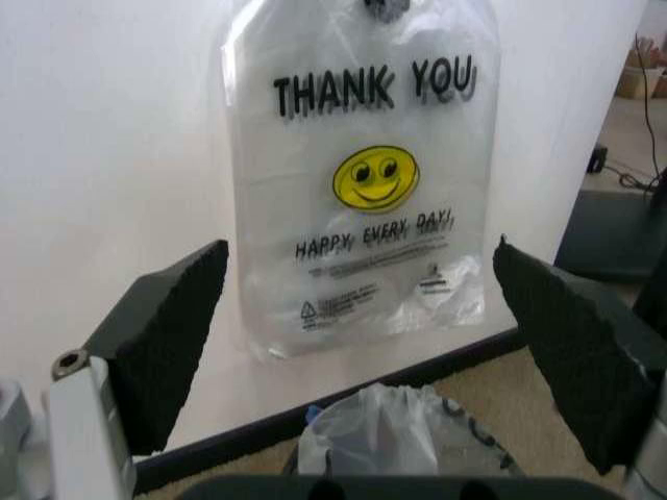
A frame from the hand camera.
Input: What distance is the spot at 279,440 from the camera at?
A: 59 centimetres
B: 34 centimetres
C: 101 centimetres
Output: A: 59 centimetres
Input: What's the distance to the spot at 113,329 from the camera position?
A: 8 centimetres
B: 5 centimetres
Output: A: 8 centimetres
Input: Quick one: the spot at 325,224 or the spot at 574,248, which is farther out from the camera?
A: the spot at 574,248
B: the spot at 325,224
Output: A: the spot at 574,248
Input: camera-to-spot at 542,191 minus camera-to-spot at 544,28?
A: 24 centimetres
B: 14 centimetres
Output: B: 14 centimetres
Input: camera to the spot at 475,351 distance pls
A: 42 centimetres
B: 74 centimetres
C: 24 centimetres
D: 13 centimetres
Output: B: 74 centimetres
